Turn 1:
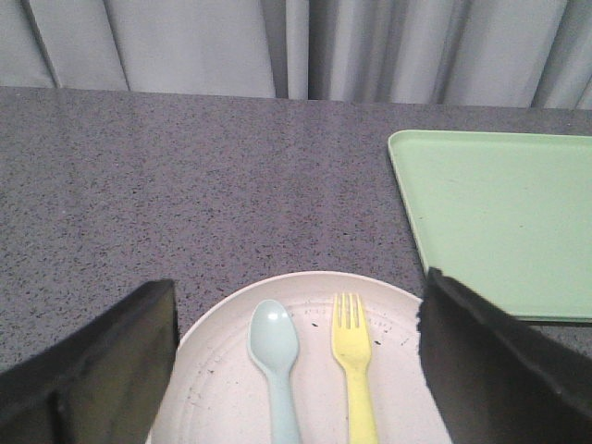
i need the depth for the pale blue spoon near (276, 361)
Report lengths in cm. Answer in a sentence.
Judging by eye, the pale blue spoon near (276, 361) is 29 cm from the camera.
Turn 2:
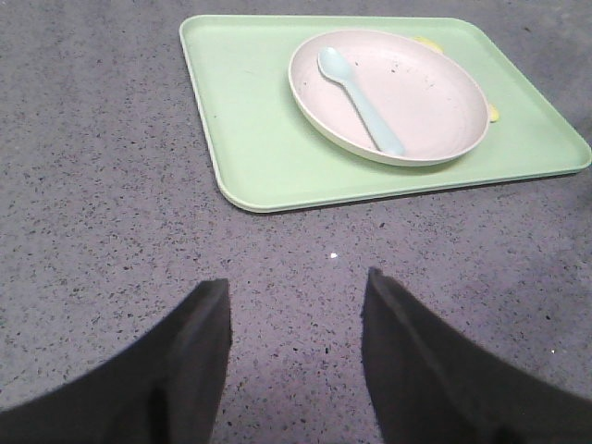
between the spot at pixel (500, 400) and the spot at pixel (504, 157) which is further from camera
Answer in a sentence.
Between the spot at pixel (500, 400) and the spot at pixel (504, 157), the more distant from the lens is the spot at pixel (504, 157).
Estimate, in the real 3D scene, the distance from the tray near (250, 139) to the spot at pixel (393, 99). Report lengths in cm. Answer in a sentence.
The distance separating the tray near (250, 139) and the spot at pixel (393, 99) is roughly 16 cm.
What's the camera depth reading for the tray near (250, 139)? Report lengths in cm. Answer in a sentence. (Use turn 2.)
Measured from the camera, the tray near (250, 139) is 40 cm away.
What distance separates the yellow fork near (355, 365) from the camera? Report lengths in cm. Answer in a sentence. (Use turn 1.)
The yellow fork near (355, 365) appears at a camera distance of 29 cm.
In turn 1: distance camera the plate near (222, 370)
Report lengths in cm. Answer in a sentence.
The plate near (222, 370) has a depth from the camera of 29 cm.
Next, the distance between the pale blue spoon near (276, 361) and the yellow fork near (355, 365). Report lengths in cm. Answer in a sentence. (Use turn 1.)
As the crow flies, the pale blue spoon near (276, 361) to the yellow fork near (355, 365) is 5 cm.
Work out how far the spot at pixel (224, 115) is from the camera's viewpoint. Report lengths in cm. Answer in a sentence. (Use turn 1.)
Looking through the camera, the spot at pixel (224, 115) is about 57 cm away.
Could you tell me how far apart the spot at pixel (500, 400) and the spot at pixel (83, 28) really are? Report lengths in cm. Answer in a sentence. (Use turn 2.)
distance from the spot at pixel (500, 400) to the spot at pixel (83, 28) is roughly 50 cm
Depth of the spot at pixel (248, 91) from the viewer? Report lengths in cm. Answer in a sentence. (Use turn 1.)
The spot at pixel (248, 91) is at a depth of 61 cm.
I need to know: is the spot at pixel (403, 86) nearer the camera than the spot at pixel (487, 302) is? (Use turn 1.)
No
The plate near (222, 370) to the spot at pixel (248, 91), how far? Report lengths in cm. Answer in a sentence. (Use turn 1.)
In the real scene, the plate near (222, 370) and the spot at pixel (248, 91) are separated by 41 cm, point to point.
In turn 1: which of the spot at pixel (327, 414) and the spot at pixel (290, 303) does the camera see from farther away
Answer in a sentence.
Comparing how far the spot at pixel (327, 414) and the spot at pixel (290, 303) are from the camera, the farther is the spot at pixel (290, 303).
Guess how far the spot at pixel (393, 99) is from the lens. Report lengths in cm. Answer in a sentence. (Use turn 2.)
The spot at pixel (393, 99) sits 46 cm from the camera.
